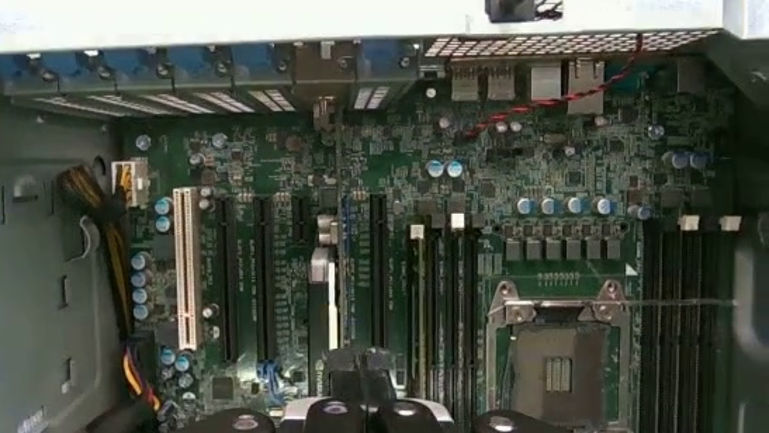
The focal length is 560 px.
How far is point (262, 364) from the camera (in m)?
0.301
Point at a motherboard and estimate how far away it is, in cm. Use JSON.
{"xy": [526, 262], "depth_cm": 29.2}
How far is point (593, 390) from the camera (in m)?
0.293
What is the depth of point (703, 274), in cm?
28.7
